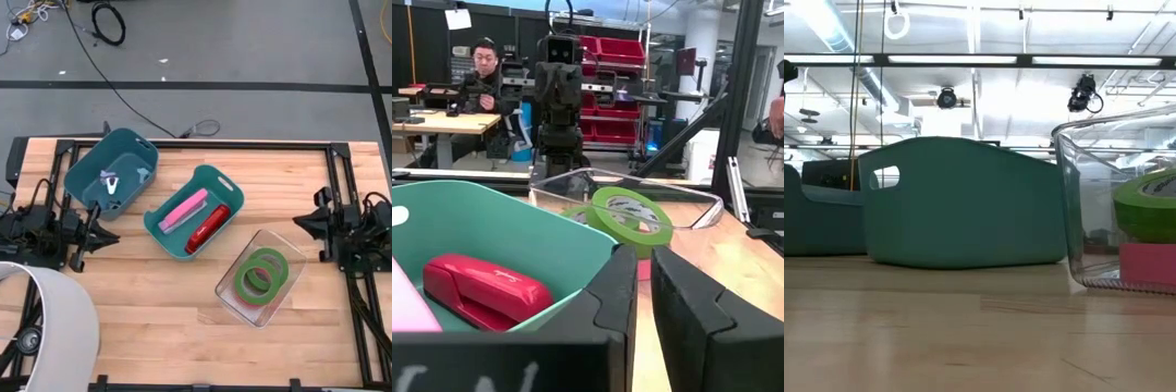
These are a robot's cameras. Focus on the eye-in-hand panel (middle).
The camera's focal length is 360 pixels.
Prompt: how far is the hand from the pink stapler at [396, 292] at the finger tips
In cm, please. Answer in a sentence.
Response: The distance from the fingertips to the pink stapler at [396, 292] is 25.4 cm.

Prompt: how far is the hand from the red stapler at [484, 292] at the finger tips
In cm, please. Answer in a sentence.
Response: The distance from the fingertips to the red stapler at [484, 292] is 26.9 cm.

